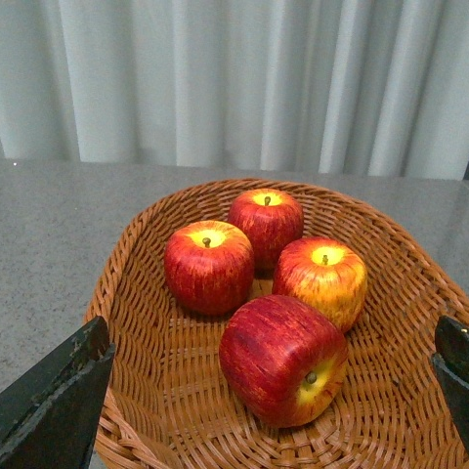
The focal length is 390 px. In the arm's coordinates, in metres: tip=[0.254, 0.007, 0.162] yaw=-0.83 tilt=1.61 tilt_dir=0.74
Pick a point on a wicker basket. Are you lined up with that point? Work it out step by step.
Wicker basket: pixel (173, 414)
Going straight down, the gripper lands: below the image
Error right in the image ≈ -0.039 m
Error up in the image ≈ 0.078 m
Image right, in the arm's axes = (cos(yaw), sin(yaw)) = (cos(-0.83), sin(-0.83)) = (0.675, -0.738)
Image up, in the arm's axes = (-sin(yaw), cos(yaw)) = (0.738, 0.675)
Move = error right · image right + error up · image up = -0.039 · (0.675, -0.738) + 0.078 · (0.738, 0.675) = (0.031, 0.081) m
Target = tip + move = (0.254, 0.007) + (0.031, 0.081) = (0.285, 0.088) m
Distance to move = √(0.031² + 0.081²) = 0.087 m
Lined up (within 0.02 m)? 0.087 ≥ 0.02, so no
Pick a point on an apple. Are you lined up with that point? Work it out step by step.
Apple: pixel (283, 354)
Going straight down, the gripper lands: below the image
Error right in the image ≈ 0.020 m
Error up in the image ≈ 0.067 m
Image right, in the arm's axes = (cos(yaw), sin(yaw)) = (cos(-0.83), sin(-0.83)) = (0.675, -0.738)
Image up, in the arm's axes = (-sin(yaw), cos(yaw)) = (0.738, 0.675)
Move = error right · image right + error up · image up = 0.020 · (0.675, -0.738) + 0.067 · (0.738, 0.675) = (0.063, 0.030) m
Target = tip + move = (0.254, 0.007) + (0.063, 0.030) = (0.317, 0.037) m
Distance to move = √(0.063² + 0.030²) = 0.070 m
Lined up (within 0.02 m)? 0.070 ≥ 0.02, so no
